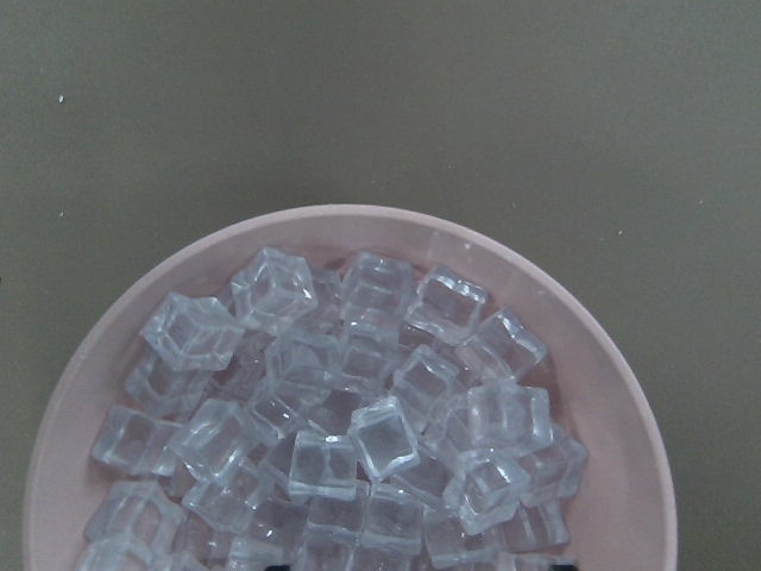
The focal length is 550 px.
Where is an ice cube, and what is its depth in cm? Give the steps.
Pixel: (274, 290)
Endpoints: (241, 322), (305, 262)
Apparent size = √((305 − 241)² + (322 − 262)²) = 88 px
Actual size ≈ 3.4 cm
Depth = focal length × actual size / apparent size = 550 × 3.4 / 88 = 21.2 cm
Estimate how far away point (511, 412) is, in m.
0.217
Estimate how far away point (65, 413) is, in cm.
20.1
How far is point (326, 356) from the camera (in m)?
0.224
